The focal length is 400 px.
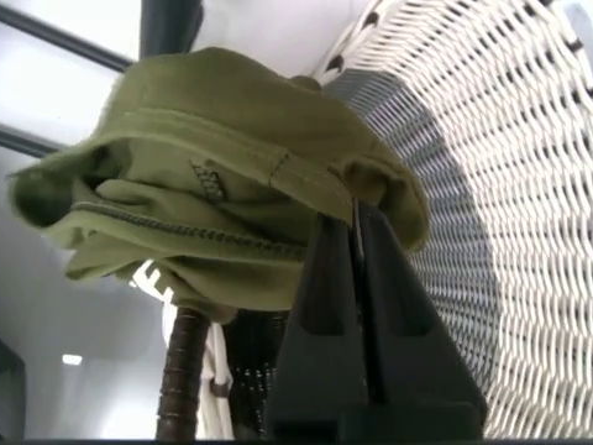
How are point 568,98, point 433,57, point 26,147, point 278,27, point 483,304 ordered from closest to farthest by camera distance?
point 568,98 → point 433,57 → point 483,304 → point 26,147 → point 278,27

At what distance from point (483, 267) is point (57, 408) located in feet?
1.929

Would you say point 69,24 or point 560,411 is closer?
point 560,411

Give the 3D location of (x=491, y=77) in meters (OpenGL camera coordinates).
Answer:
(0.157, 0.117, -0.312)

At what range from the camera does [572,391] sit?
1.066 feet

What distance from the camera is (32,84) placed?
0.526 metres

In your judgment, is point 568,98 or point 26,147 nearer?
point 568,98

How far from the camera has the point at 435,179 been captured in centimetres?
43.2

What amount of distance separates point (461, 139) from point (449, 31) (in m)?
0.105

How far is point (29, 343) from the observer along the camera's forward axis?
54.6 cm

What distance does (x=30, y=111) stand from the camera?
20.77 inches

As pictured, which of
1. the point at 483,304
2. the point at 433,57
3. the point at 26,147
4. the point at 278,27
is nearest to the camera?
the point at 433,57

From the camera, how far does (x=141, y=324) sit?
1.945 ft

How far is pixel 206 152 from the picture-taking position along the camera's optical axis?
5.37 inches

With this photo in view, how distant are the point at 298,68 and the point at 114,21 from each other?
27.7 centimetres

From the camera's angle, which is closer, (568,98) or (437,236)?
(568,98)

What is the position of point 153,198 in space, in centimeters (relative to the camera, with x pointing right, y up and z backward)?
(-5.3, 0.9, -15.2)

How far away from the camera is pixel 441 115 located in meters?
0.377

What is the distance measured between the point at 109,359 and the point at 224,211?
533mm

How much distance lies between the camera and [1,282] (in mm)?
531

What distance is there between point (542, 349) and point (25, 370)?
24.64 inches

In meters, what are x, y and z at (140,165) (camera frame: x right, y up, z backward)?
(-0.061, 0.023, -0.160)

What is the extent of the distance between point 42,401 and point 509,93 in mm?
669
